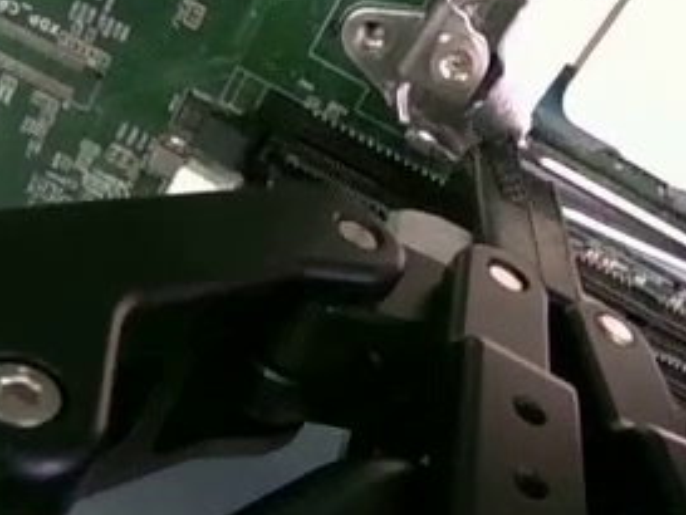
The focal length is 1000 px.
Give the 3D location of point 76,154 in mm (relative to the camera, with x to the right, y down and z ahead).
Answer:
(-45, -17, 172)

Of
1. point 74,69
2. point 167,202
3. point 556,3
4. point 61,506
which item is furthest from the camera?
point 74,69

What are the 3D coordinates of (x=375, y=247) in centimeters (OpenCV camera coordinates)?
(0.4, -0.1, 11.6)

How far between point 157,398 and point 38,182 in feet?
0.282

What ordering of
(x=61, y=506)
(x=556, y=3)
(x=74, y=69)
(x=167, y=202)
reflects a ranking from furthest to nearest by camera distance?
(x=74, y=69) → (x=556, y=3) → (x=167, y=202) → (x=61, y=506)

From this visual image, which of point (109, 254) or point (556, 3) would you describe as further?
point (556, 3)

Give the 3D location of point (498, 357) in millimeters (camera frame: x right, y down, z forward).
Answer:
(16, 10, 101)

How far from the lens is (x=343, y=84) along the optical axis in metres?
0.161

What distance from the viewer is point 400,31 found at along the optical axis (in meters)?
0.154

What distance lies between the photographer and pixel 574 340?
0.402ft

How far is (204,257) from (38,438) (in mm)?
31

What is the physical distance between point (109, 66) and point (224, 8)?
0.86 inches

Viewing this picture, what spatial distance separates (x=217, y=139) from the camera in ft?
0.491

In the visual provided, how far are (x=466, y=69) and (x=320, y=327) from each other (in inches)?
2.32

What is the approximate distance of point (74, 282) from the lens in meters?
0.089

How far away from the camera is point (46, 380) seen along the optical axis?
7.8 cm

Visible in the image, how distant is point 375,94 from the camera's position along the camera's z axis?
0.161m

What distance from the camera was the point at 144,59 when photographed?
162 millimetres

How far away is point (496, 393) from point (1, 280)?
4.5 cm

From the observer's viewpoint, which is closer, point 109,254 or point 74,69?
point 109,254

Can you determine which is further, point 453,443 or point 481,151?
point 481,151

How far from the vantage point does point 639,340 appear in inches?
5.07
